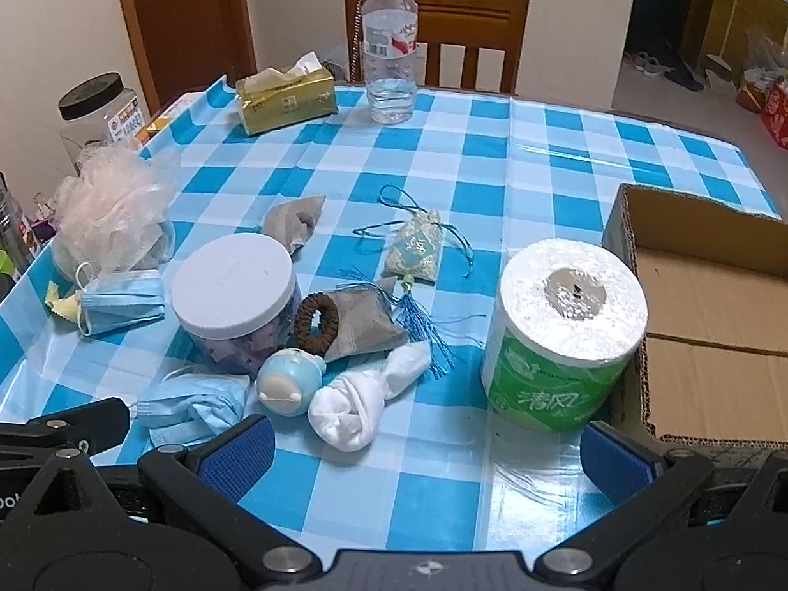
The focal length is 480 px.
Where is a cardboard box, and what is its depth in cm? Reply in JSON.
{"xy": [751, 359], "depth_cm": 35.2}
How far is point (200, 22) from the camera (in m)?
1.707
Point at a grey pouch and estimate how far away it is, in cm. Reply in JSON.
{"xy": [291, 221], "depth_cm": 43.1}
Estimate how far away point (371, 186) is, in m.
0.510
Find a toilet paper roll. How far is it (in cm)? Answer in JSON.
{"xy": [571, 307], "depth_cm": 27.5}
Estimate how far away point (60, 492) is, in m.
0.070
